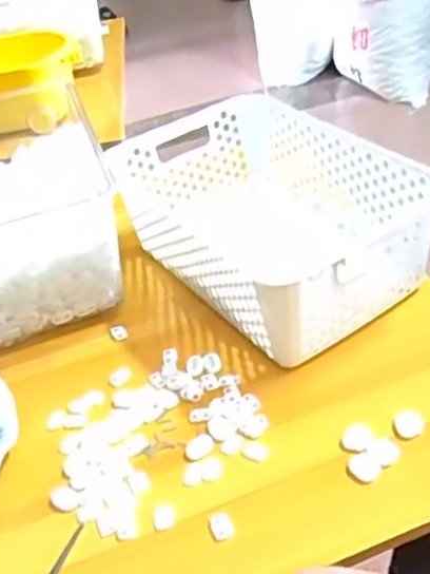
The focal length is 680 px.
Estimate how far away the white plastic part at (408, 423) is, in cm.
52.7
